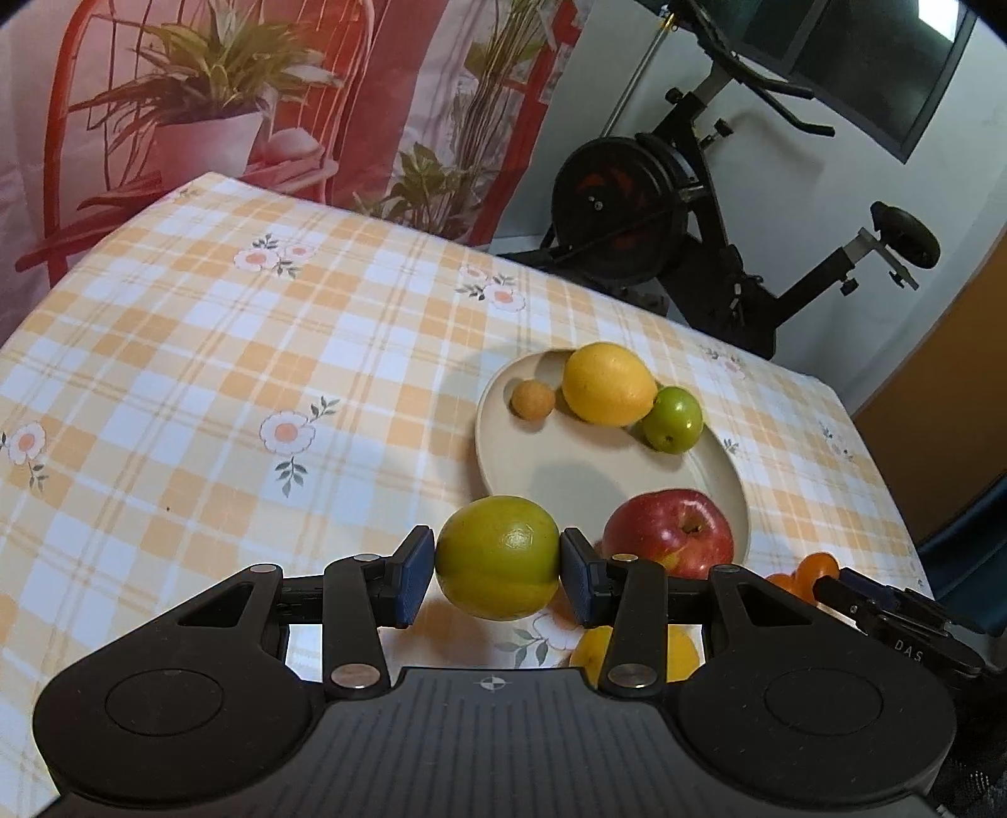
Should the operator aim the camera further left or right to push the yellow lemon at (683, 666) out of the frame sooner? Answer: Left.
To close the gap between the yellow-green fruit at (498, 546) and the yellow lemon by moving only the yellow-green fruit at (498, 546), which way should the arm slide it in the image, left or right? Answer: Right.
Ranking the objects by how close they appear to the image's bottom edge, closest first, does the yellow lemon rank above the small tan fruit at (533, 399)? Answer: Yes.
With a gradient filter shading the lower part of the frame, which of the small tan fruit at (533, 399) or the yellow lemon receives heavier shading? Answer: The yellow lemon.
If a depth map placed the small tan fruit at (533, 399) at the distance where the yellow lemon really is, would the mapped distance for the small tan fruit at (533, 399) be too low or too high? Answer: Too low.
